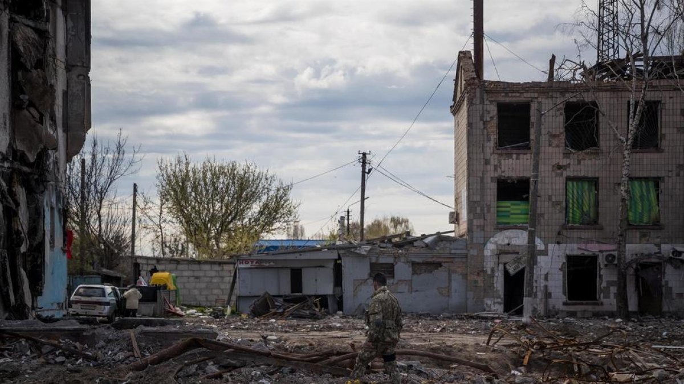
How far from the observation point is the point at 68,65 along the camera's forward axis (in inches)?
1106

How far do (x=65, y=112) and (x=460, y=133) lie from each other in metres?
16.5

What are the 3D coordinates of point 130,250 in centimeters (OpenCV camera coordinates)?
(-1272, 350, 5250)

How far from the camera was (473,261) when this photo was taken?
3456cm

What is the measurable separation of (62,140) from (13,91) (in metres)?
8.25

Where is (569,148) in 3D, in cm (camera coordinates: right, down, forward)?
(897, -171, 3444)

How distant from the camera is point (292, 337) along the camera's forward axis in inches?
882

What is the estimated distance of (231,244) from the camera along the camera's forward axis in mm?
49969

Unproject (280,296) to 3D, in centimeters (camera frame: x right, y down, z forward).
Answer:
(-246, 419, 3503)

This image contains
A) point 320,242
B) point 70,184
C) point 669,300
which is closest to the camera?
point 669,300

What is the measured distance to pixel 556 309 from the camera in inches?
1332

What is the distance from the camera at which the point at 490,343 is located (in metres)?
20.3

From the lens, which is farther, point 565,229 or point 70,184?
point 70,184

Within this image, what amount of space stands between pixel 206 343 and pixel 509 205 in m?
22.5

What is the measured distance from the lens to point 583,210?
34.3 m

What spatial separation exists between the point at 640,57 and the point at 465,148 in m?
7.44

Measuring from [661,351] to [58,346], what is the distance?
10851 millimetres

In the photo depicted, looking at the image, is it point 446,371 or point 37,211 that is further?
point 37,211

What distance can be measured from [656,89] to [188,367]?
26188 mm

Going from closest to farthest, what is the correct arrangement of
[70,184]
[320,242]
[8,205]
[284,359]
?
[284,359] < [8,205] < [70,184] < [320,242]

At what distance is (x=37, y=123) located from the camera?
2044 cm

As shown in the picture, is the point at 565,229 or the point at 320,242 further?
the point at 320,242

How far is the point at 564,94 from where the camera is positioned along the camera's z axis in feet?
113
